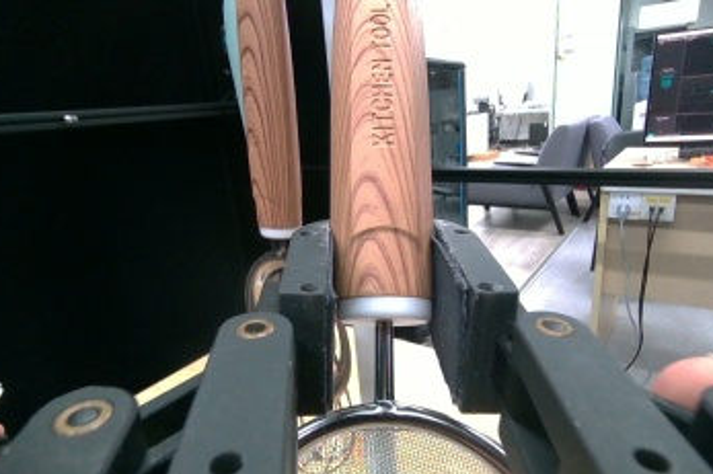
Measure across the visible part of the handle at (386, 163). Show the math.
Physical span ≈ 2.3 cm
Endpoints: (333, 163), (428, 163)
Apparent span = 428 - 333 = 95 px
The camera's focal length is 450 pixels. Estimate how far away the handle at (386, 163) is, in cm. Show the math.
Distance = focal length * physical span / apparent span = 450 * 2.3 / 95 = 10.9 cm
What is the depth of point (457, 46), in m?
4.472
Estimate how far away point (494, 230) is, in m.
3.283
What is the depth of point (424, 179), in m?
0.101
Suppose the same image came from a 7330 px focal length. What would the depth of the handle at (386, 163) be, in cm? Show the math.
Distance = focal length * physical span / apparent span = 7330 * 2.3 / 95 = 177.5 cm
